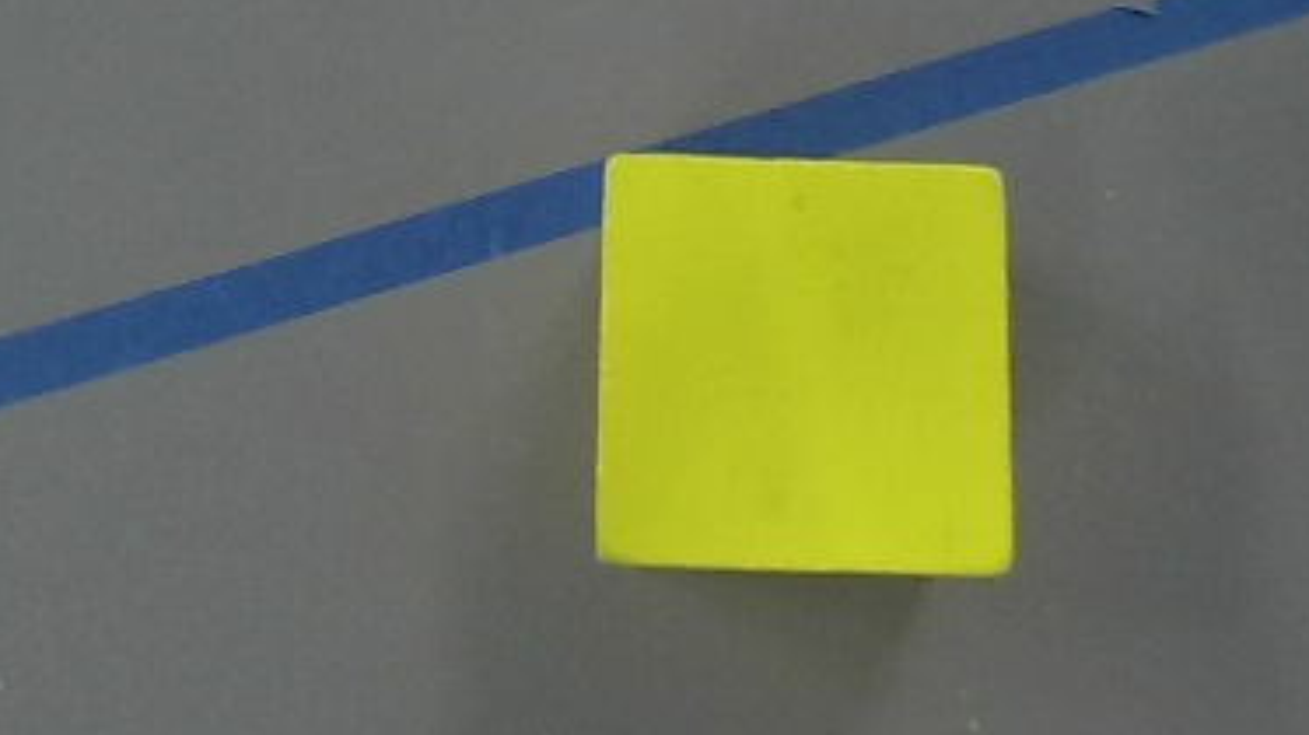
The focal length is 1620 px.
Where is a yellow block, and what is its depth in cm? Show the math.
Pixel: (806, 383)
Opposite edges: (802, 567), (812, 161)
Size in the image = √((812 − 802)² + (567 − 161)²) = 406 px
True size ≈ 4.9 cm
Depth = focal length × true size ÷ size in the image = 1620 × 4.9 ÷ 406 = 19.6 cm
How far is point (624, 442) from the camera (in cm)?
19.3
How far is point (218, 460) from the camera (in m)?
0.240
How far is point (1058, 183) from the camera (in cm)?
25.1
